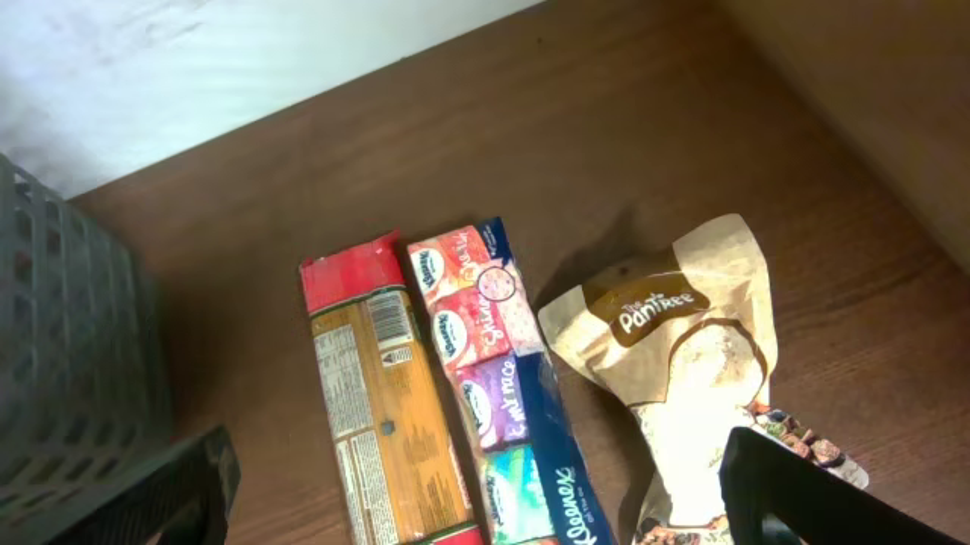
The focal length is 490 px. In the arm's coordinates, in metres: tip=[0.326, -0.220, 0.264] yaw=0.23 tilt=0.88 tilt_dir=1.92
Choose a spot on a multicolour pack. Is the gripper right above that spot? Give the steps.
Multicolour pack: at (543, 507)
Spot straight below the gripper: (535, 484)
Error right in the picture: about 0.003 m
Error up in the picture: about -0.013 m
Picture right, in the arm's axes = (cos(yaw), sin(yaw)) = (cos(0.23), sin(0.23)) = (0.974, 0.228)
Picture up, in the arm's axes = (-sin(yaw), cos(yaw)) = (-0.228, 0.974)
Move = error right * picture right + error up * picture up = 0.003 * (0.974, 0.228) + (-0.013) * (-0.228, 0.974) = (0.006, -0.012) m
Target = tip + move = (0.326, -0.220) + (0.006, -0.012) = (0.332, -0.232) m
Distance to move = sqrt(0.006^2 + (-0.012)^2) = 0.013 m
Lined up (within 0.02 m)? 0.013 < 0.02, so yes
